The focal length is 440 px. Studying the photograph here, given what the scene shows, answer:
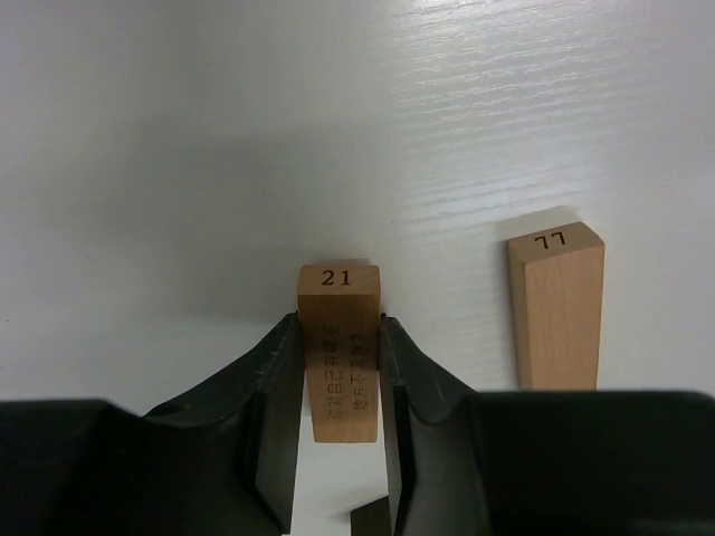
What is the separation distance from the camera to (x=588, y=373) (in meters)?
0.157

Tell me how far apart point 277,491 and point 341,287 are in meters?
0.055

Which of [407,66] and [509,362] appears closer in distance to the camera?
[407,66]

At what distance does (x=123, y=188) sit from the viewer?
0.122m

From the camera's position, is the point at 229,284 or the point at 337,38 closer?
the point at 337,38

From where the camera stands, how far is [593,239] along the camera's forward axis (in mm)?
130

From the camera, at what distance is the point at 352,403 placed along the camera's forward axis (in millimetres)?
146

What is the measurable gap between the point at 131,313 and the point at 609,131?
158 millimetres

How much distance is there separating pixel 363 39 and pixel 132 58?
0.184ft

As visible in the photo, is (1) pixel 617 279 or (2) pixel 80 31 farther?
(1) pixel 617 279

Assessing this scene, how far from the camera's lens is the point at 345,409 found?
148mm

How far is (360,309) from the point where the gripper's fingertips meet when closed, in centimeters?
2.5

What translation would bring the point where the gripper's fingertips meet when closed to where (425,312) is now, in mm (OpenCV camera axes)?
(29, -3, 4)

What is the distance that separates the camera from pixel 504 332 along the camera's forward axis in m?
0.161

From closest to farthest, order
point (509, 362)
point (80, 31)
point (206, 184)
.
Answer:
point (80, 31) < point (206, 184) < point (509, 362)

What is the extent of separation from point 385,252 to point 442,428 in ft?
0.323

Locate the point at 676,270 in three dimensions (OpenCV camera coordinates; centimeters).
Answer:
(10.9, 0.1, 15.0)

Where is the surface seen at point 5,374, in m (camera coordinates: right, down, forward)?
(-0.130, 0.039, 0.158)

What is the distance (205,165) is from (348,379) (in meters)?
0.077

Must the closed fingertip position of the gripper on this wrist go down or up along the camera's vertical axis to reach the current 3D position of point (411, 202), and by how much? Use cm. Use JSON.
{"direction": "up", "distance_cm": 3.8}

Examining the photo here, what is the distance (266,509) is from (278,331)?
5.2 cm

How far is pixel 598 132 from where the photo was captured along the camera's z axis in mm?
122

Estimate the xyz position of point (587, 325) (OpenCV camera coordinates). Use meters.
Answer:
(0.075, 0.019, 0.144)

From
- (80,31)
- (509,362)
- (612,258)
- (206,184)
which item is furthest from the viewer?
(509,362)

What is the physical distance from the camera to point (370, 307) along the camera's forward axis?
125 millimetres

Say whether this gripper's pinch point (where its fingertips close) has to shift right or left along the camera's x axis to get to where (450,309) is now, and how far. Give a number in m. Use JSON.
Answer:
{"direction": "right", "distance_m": 0.038}

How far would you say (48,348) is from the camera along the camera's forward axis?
0.153 meters
